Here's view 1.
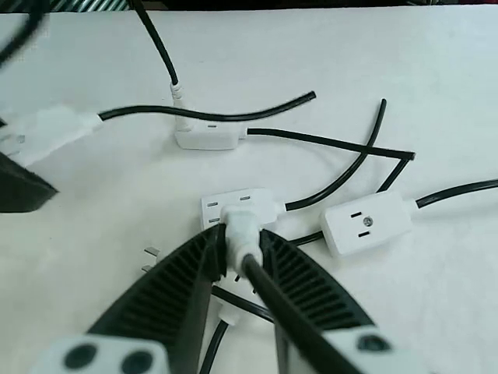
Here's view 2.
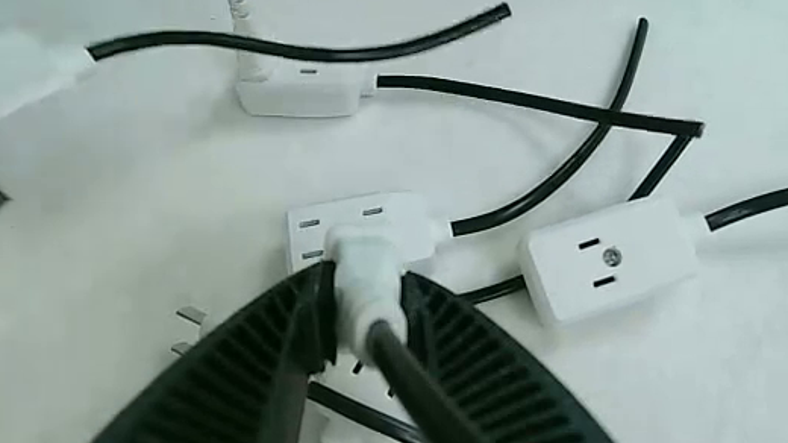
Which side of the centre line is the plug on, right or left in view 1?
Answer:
right
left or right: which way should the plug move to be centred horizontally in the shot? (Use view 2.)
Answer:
left
